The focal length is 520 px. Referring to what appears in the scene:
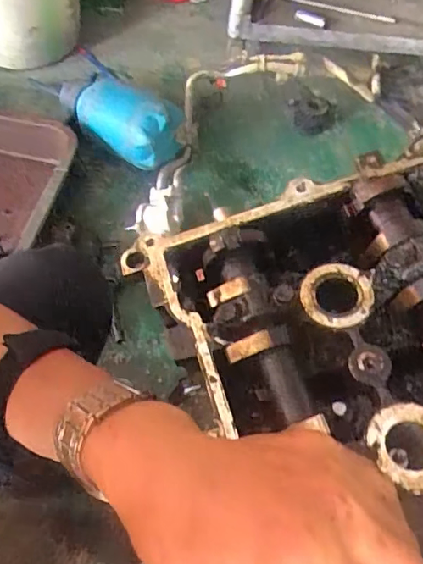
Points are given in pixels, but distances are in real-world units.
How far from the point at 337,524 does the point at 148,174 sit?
84.0 centimetres

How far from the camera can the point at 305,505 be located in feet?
0.636

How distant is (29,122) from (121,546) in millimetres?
712

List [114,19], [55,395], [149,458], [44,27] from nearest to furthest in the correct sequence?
[149,458] → [55,395] → [44,27] → [114,19]

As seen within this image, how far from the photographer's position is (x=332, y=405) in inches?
11.62

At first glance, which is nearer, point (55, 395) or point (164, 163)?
point (55, 395)

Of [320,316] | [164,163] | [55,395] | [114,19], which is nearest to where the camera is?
[55,395]

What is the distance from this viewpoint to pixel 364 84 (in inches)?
42.31

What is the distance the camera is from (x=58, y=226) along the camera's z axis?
999 mm

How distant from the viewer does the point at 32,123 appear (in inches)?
35.99

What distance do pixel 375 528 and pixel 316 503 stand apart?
0.026 metres

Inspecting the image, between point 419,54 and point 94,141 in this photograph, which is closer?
point 94,141

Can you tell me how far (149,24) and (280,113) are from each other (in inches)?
15.05

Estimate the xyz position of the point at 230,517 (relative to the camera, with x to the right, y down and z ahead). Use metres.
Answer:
(0.006, 0.087, 0.197)

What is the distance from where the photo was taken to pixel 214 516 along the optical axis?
0.200m

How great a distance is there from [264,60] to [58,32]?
0.448 meters

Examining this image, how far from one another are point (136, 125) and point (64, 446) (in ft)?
2.510

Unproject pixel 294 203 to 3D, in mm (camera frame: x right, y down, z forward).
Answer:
(54, -52, 346)

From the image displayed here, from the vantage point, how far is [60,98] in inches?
39.18

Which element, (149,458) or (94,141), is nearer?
(149,458)

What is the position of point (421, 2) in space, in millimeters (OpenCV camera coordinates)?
(433, -581, 1091)

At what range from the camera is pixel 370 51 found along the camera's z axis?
1.089 meters

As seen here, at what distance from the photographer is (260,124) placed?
116.8 centimetres
